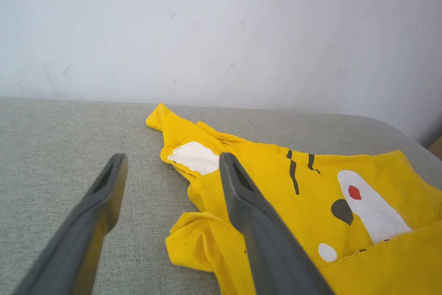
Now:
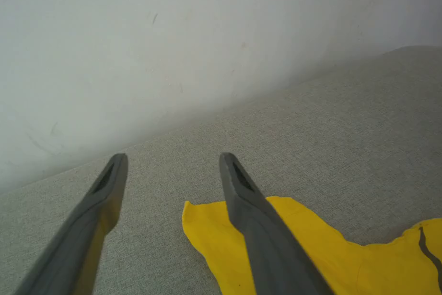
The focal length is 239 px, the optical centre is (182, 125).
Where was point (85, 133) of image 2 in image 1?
[88, 82]
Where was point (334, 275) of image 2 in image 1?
hidden
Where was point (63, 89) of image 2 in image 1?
[86, 37]
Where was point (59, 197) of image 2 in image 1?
[57, 104]
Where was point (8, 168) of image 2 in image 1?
[14, 91]
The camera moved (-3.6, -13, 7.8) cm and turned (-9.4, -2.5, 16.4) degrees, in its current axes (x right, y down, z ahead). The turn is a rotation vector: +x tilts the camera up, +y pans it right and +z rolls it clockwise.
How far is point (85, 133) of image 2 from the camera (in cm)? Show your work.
Match in image 1: (88, 82)
Lens distortion: small
With the camera's turn undone = (88, 82) rotated by (9.4, 2.5, -16.4) degrees = (83, 70)
Disparity in y = 70 - 133 = -63 px
Pixels from centre = 70 - 125 = -55 px
Depth = (focal length * move down - pixels from centre * move ahead) / disparity = (239 * (-13) - (-55) * 7.8) / (-63) = (-3107 - (-429)) / (-63) = -2678 / (-63) = 42.5 cm
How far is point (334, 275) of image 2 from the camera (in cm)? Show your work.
Match in image 1: hidden, so can't triangulate
Estimated depth ≈ 19.2 cm
